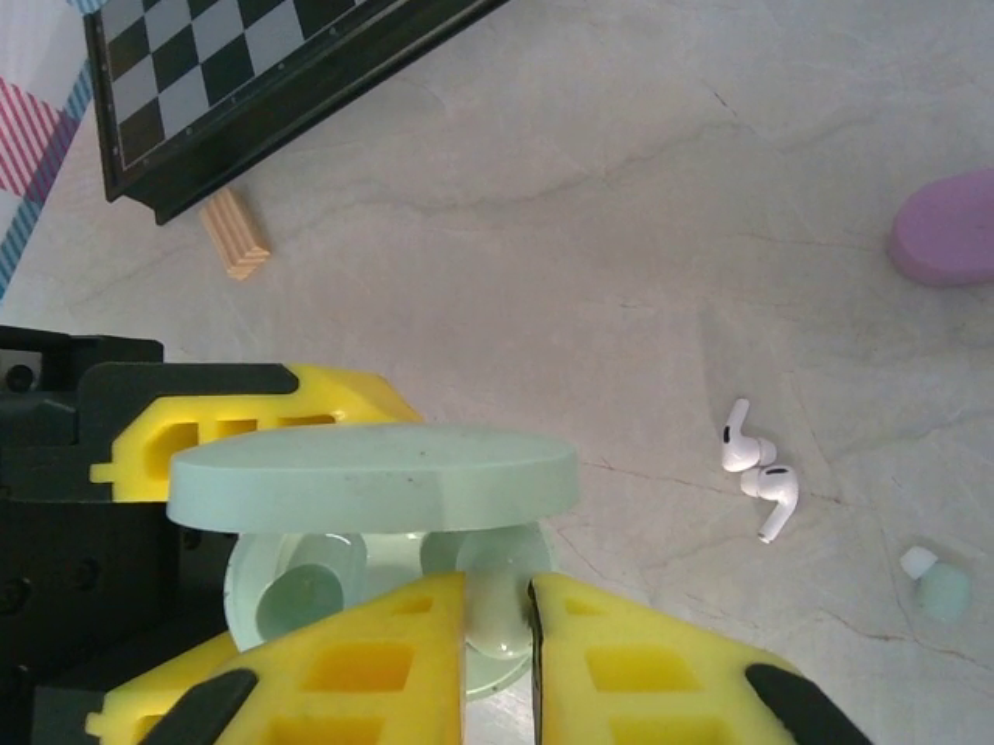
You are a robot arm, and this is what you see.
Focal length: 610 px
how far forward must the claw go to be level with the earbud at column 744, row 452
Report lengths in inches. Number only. 5.9
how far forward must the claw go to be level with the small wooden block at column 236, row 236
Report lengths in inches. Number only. 13.0
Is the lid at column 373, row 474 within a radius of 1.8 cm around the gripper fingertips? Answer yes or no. No.
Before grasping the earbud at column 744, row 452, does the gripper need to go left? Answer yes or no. No.
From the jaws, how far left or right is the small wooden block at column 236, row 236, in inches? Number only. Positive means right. -6.7
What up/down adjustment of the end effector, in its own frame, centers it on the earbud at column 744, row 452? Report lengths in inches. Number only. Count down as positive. 2.8
